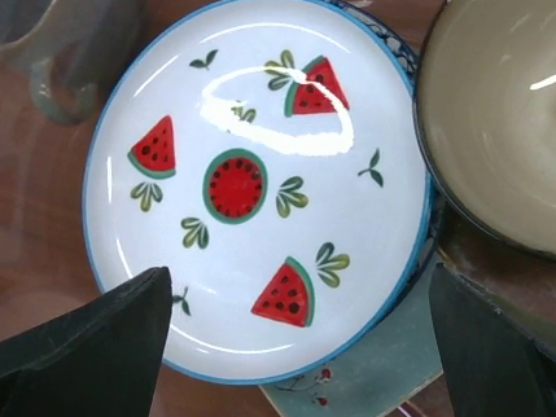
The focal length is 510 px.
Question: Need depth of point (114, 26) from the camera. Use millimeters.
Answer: around 373 mm

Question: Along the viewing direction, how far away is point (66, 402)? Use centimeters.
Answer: around 8.6 cm

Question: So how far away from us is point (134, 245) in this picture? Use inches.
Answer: around 12.0 in

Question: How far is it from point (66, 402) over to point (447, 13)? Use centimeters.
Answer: around 18.7 cm

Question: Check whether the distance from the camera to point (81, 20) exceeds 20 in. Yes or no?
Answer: no

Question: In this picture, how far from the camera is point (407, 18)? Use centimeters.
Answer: around 32.9 cm

